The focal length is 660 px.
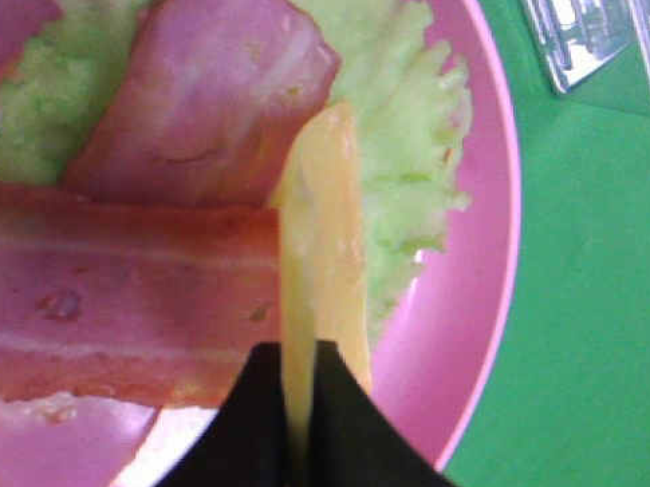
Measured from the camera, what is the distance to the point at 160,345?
0.144 meters

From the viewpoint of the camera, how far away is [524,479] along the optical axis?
268mm

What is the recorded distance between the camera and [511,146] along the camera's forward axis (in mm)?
181

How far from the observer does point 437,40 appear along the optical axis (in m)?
0.166

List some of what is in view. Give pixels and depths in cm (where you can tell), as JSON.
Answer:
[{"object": "cheese", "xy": [326, 232]}, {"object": "bacon", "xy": [66, 292], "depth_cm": 13.0}]

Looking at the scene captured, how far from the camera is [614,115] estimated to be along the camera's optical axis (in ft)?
0.812

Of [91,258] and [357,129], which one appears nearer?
[91,258]

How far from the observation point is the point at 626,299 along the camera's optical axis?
0.276 m

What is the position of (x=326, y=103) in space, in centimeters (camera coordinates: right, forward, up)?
(0.0, 15.4, 3.3)

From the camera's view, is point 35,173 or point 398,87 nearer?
point 35,173

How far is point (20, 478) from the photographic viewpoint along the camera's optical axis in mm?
140

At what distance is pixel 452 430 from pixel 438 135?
84mm

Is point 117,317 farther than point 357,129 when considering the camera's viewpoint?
No

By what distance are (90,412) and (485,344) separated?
0.110 m

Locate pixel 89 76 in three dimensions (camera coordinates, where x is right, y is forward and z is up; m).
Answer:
(-0.046, 0.126, 0.033)

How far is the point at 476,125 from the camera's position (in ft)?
0.590

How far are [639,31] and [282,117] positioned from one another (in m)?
0.103

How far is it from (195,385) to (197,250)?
0.032m
